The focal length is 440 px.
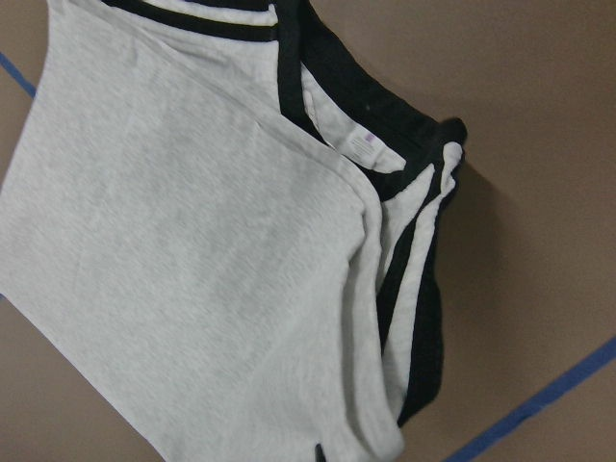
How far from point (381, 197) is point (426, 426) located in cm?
16.4

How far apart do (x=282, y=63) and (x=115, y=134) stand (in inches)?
6.28

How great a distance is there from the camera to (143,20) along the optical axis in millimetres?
348

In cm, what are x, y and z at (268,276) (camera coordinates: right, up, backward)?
(-3.1, -3.5, -33.3)

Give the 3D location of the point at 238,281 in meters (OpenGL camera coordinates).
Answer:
(-0.055, -0.040, -0.343)

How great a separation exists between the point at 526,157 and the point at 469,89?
0.177ft

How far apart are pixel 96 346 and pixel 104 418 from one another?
0.073 meters

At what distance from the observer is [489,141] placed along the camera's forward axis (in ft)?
0.894

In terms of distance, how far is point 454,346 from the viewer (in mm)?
298

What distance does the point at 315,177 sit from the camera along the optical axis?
31.2 cm

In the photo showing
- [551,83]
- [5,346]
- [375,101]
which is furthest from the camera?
[5,346]

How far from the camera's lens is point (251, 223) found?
332 millimetres

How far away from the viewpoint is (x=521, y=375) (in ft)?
0.933

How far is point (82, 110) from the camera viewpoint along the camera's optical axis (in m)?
0.383

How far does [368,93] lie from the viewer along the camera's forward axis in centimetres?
29.2

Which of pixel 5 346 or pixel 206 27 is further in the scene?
pixel 5 346

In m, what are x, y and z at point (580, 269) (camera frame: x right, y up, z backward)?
(0.161, -0.024, -0.263)

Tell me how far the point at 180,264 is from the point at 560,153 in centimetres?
28.1

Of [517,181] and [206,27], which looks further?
[206,27]

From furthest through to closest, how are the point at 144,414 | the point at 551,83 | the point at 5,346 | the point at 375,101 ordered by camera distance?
1. the point at 5,346
2. the point at 144,414
3. the point at 375,101
4. the point at 551,83

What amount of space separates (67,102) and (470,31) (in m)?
0.331

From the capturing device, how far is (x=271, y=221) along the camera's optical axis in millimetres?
326
